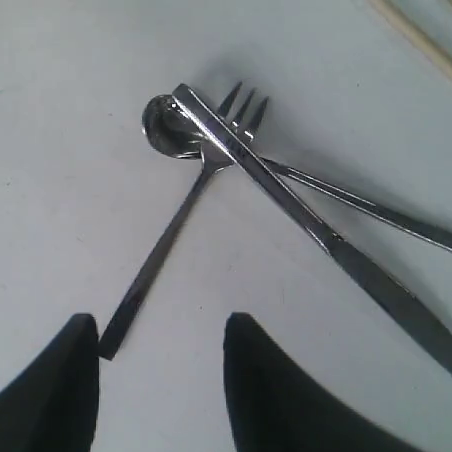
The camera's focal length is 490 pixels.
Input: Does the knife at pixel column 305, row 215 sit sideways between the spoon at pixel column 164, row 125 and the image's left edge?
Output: no
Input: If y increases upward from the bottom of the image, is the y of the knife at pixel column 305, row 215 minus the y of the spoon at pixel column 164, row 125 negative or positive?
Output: negative
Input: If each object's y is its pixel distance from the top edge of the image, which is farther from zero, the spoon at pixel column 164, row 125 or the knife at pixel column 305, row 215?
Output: the knife
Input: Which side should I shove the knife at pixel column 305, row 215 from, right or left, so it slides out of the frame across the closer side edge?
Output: left
